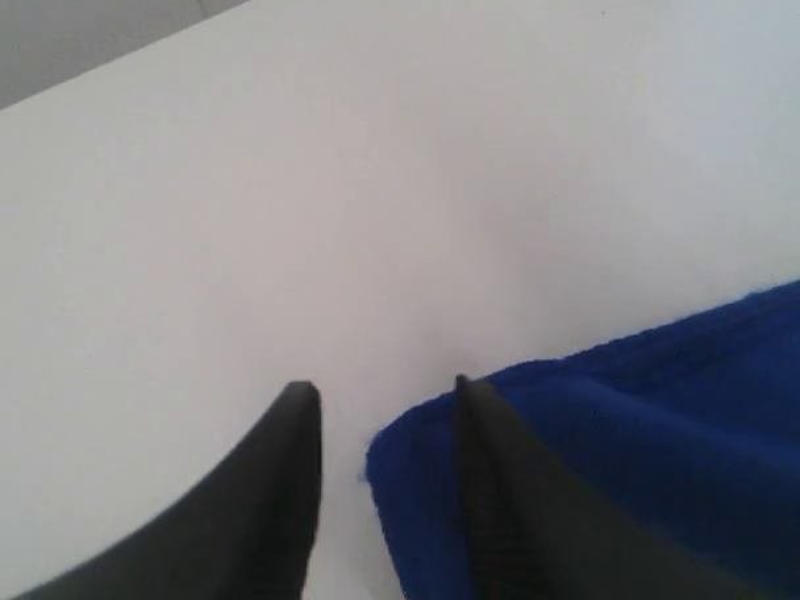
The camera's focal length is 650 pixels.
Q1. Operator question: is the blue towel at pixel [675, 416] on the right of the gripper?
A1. Yes.

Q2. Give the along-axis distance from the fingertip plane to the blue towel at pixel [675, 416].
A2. 4.7 centimeters.

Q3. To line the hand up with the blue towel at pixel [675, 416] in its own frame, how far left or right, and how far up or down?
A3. Right 7.8 centimeters / down 2.9 centimeters.

